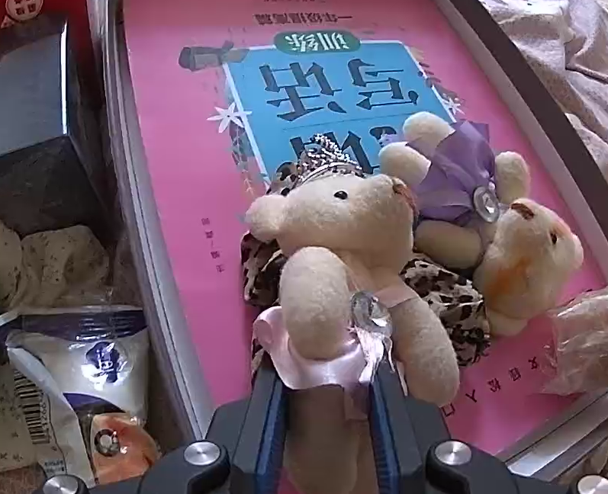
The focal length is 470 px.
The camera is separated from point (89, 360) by 14.3 centimeters.
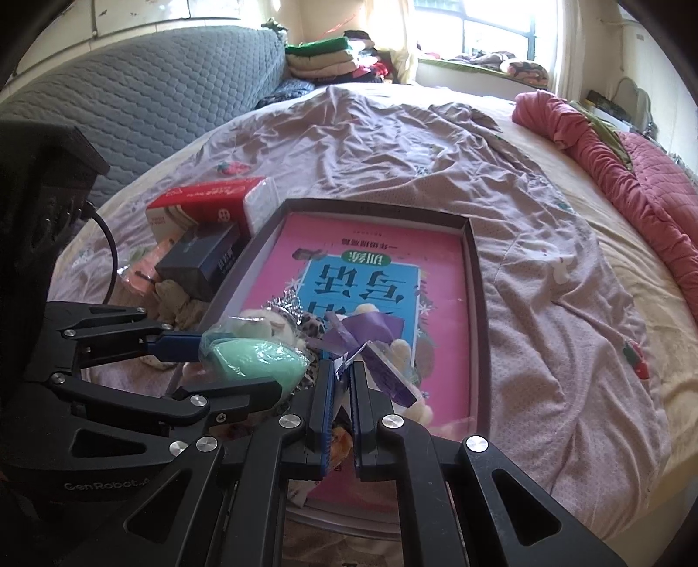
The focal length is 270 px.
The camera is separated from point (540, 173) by 43.8 centimeters.
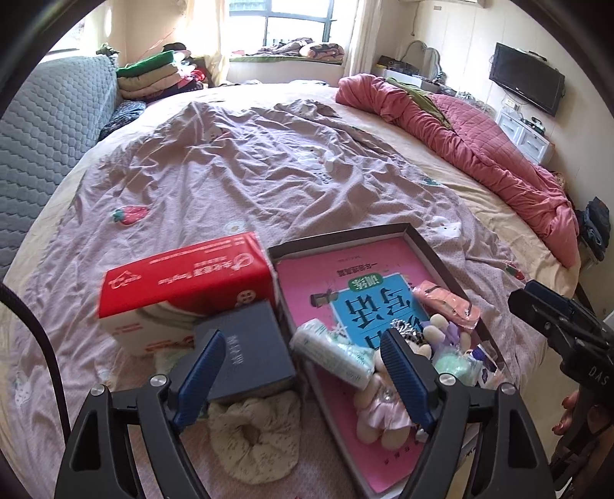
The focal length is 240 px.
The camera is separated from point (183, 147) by 47.0 centimeters.
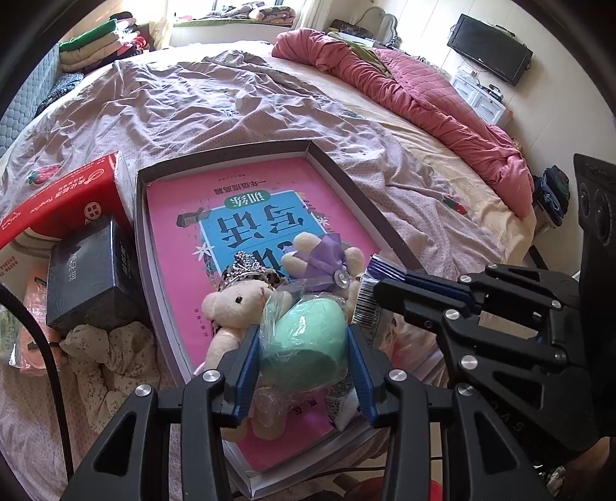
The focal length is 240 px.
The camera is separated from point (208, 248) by 20.0 centimeters.
